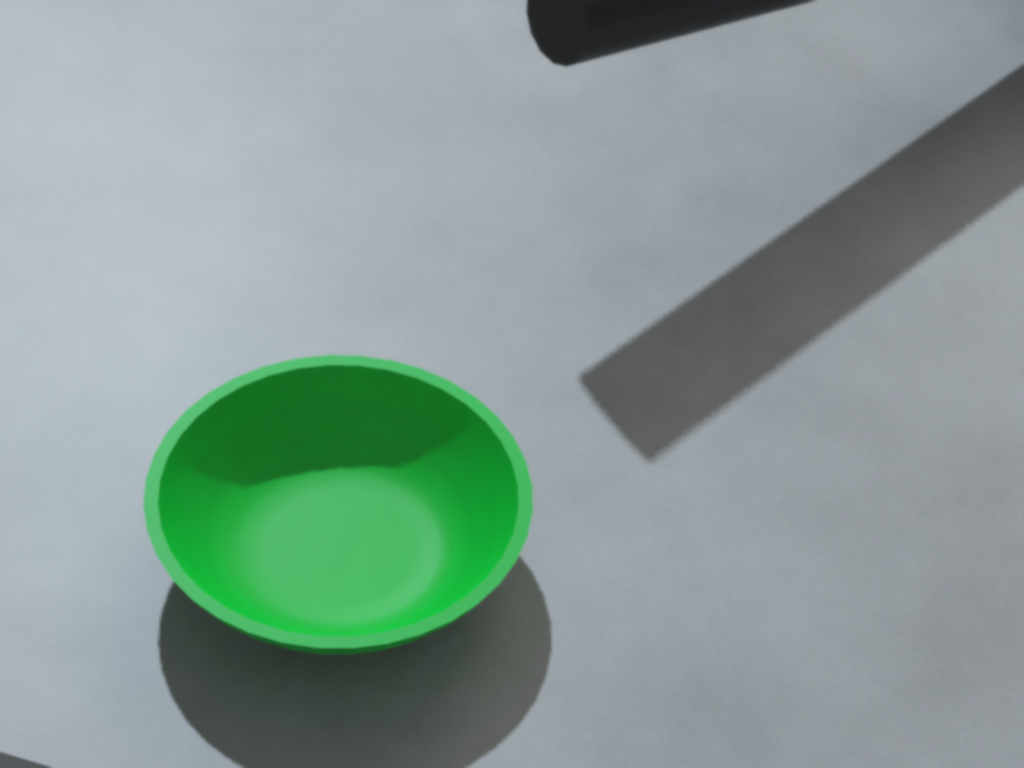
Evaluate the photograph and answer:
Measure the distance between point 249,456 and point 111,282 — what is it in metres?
0.071

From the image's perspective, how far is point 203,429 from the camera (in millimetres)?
615

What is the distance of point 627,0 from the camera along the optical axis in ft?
2.092

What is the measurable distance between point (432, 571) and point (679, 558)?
0.177 ft

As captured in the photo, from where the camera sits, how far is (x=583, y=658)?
59.9cm

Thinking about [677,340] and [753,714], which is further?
[677,340]

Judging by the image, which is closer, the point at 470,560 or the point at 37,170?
the point at 470,560

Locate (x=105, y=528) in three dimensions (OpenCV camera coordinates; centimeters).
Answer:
(-8.7, 3.1, 61.7)

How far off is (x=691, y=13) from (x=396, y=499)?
0.130 m

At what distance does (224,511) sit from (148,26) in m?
0.170

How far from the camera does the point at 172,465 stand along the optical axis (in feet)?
1.988

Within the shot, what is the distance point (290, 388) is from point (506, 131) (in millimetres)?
117

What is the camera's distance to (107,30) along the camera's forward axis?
73.1 centimetres

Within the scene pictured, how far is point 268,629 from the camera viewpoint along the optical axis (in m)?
0.574

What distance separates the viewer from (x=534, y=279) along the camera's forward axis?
26.59 inches

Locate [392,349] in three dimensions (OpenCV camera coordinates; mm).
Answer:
(-27, -8, 658)

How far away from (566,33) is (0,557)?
0.169 meters

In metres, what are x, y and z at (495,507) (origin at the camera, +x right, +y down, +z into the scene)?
(-0.003, 0.026, 0.609)

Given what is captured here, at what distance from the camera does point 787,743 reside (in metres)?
0.586

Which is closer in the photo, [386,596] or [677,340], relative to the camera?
[386,596]

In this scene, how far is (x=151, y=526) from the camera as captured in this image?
1.940 feet
